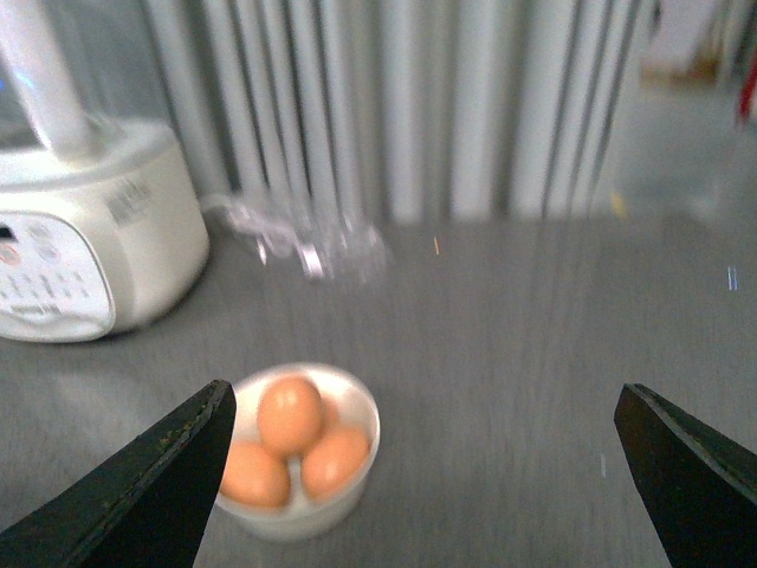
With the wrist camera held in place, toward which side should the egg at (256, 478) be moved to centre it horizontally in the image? Right.
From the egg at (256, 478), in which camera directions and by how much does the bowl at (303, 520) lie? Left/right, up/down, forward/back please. Right: 1.2 inches / down: 0.6 inches / back: 0.8 inches.
